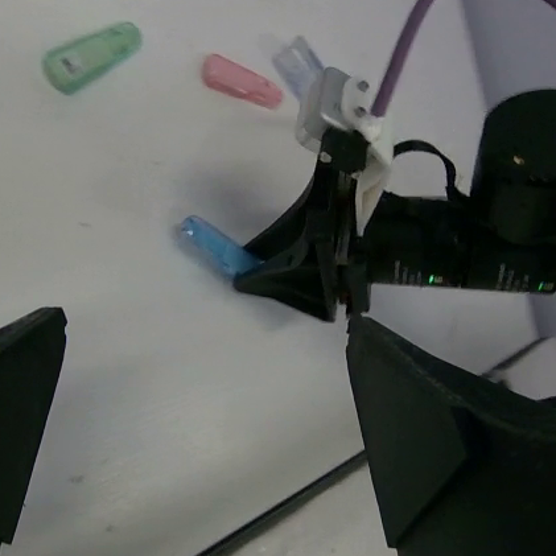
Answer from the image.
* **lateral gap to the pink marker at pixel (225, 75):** right by 0.5 cm
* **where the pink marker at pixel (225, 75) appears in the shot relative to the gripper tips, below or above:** above
